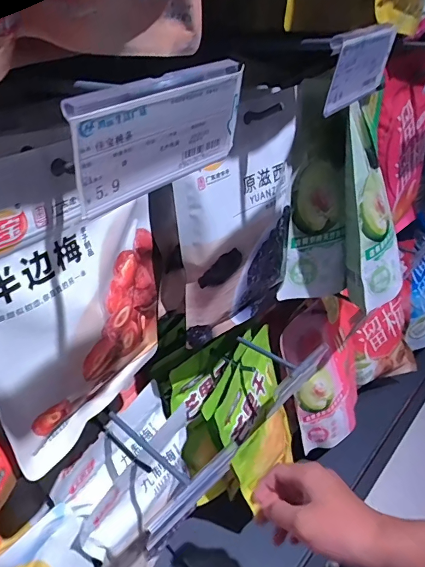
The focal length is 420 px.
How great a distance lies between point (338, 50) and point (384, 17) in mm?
148

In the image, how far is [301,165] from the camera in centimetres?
44.9

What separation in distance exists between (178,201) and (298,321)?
0.343 meters

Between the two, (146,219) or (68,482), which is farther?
(68,482)

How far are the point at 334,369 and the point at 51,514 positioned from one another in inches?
17.56

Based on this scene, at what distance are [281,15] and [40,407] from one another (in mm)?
372

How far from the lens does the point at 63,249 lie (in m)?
0.267

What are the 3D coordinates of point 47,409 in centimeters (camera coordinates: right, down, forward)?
(-11.6, 8.9, 29.7)

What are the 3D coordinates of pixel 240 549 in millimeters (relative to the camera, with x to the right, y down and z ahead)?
(40, 382, 608)

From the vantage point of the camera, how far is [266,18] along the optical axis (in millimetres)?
376

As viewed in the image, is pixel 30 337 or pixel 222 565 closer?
pixel 30 337

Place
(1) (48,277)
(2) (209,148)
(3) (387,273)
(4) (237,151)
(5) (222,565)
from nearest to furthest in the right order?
1. (2) (209,148)
2. (1) (48,277)
3. (4) (237,151)
4. (3) (387,273)
5. (5) (222,565)

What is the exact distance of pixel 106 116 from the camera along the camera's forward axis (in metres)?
0.141

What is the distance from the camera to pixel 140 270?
354 mm

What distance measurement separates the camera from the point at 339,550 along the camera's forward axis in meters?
0.333

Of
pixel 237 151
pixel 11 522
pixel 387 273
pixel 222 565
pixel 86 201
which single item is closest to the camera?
pixel 86 201

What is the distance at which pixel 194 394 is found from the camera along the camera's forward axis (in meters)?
0.536

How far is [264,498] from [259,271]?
0.222 meters

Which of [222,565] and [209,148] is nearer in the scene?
[209,148]

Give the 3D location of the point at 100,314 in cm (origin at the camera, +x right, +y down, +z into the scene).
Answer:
(-8.0, 2.2, 30.3)

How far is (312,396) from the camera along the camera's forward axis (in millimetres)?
643

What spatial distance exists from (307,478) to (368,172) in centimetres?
30.2

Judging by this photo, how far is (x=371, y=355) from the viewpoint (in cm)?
75.7
